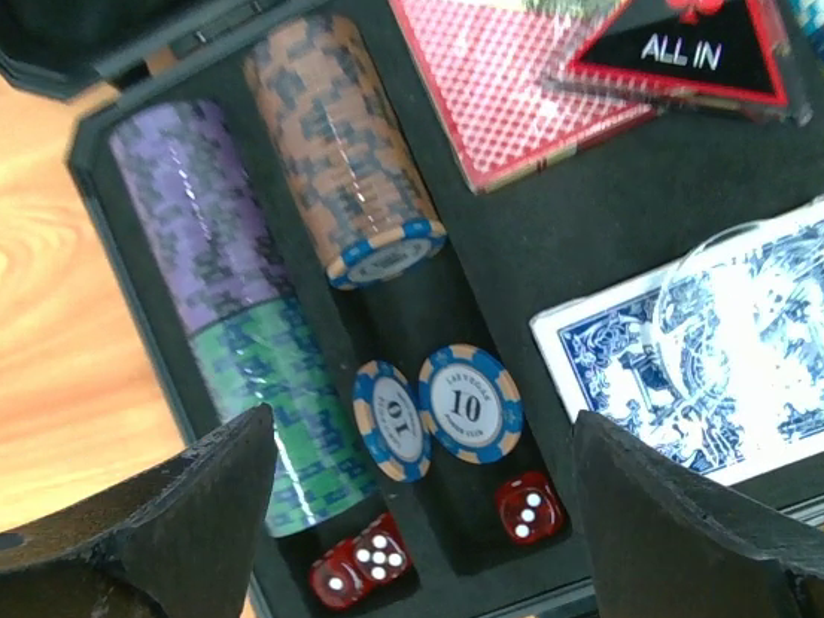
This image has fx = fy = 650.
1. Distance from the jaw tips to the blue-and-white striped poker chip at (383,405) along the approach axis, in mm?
32
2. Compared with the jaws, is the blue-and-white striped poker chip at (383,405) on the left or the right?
left
